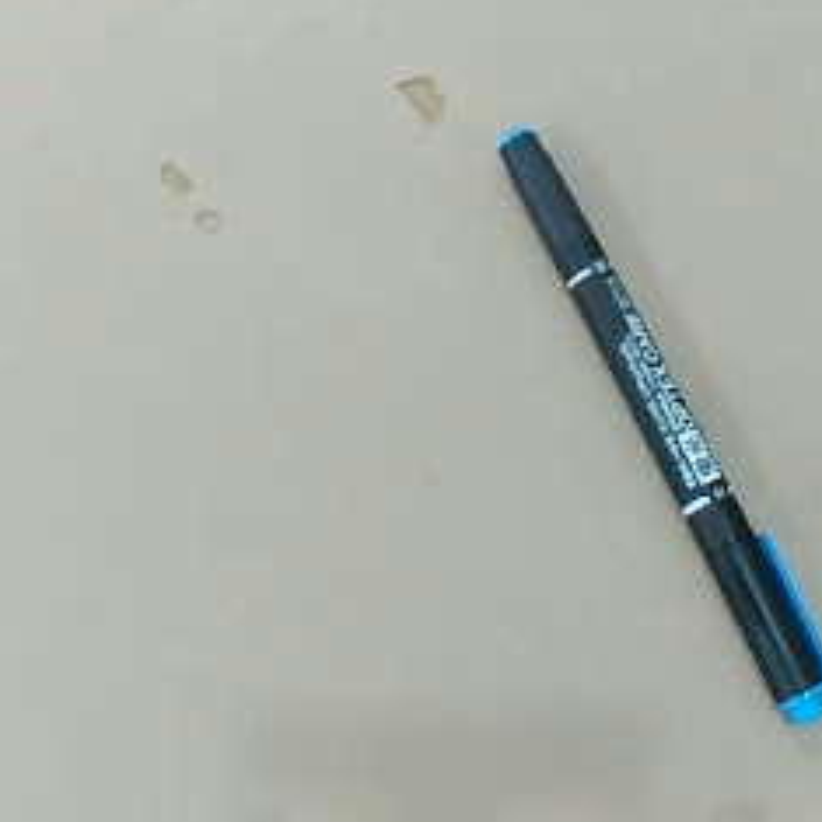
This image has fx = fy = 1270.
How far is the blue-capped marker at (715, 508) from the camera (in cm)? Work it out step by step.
Real size ~ 13.2 cm
Edge pixels: (525, 130), (821, 717)
Apparent size = sqrt((821 - 525)**2 + (717 - 130)**2) = 657 px
Depth = focal length * real size / apparent size = 1270 * 13.2 / 657 = 25.5 cm
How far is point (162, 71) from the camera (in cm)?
27.5
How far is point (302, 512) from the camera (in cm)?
25.9
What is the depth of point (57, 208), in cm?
27.6
